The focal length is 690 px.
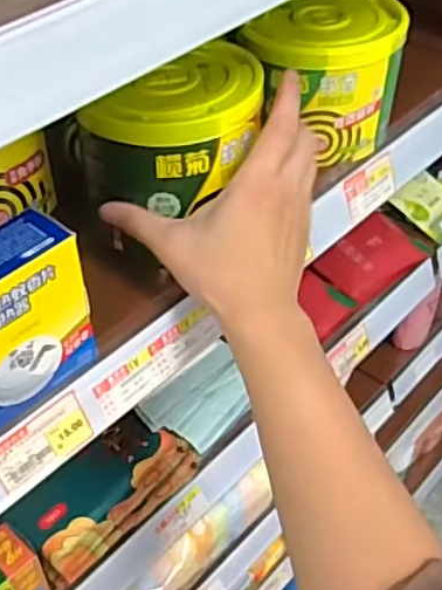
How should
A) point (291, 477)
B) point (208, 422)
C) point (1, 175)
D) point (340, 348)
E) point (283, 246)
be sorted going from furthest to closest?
point (340, 348), point (208, 422), point (1, 175), point (283, 246), point (291, 477)

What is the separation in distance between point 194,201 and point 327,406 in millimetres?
173

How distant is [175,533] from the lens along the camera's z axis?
0.67m

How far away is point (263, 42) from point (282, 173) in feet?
0.54

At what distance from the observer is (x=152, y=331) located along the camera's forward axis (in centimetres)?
48.0

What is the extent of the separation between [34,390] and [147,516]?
0.26 metres

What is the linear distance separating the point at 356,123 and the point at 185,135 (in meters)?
0.21

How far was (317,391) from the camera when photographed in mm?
418

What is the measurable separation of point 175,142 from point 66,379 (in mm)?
170

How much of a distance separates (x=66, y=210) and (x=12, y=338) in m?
0.23

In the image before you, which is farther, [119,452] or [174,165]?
[119,452]

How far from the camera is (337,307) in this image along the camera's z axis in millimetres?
788

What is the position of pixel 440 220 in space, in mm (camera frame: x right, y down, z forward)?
(292, -97, 970)

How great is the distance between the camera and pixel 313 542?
0.40 meters

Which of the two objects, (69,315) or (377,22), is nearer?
(69,315)

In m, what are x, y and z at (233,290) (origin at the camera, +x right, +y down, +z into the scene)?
(0.007, -0.002, 0.447)

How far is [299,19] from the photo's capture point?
1.998ft

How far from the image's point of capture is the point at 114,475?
2.115ft

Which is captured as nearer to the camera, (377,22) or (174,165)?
(174,165)

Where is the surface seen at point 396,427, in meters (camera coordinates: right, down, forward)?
(0.376, 0.287, 1.507)

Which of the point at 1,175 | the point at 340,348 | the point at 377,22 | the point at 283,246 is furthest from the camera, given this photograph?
the point at 340,348

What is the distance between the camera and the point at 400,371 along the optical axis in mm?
1204

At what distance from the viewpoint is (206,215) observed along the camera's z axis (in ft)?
1.52
